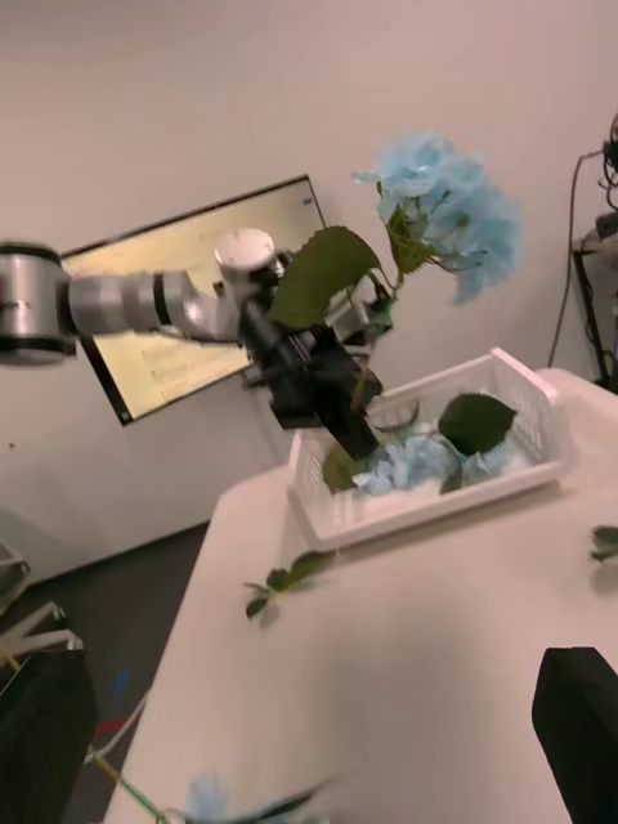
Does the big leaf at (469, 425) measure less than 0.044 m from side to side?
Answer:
no
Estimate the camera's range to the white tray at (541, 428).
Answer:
67.7 cm
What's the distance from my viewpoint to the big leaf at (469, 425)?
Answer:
72.6 cm
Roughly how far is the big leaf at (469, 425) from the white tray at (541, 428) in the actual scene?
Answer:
9.5 cm
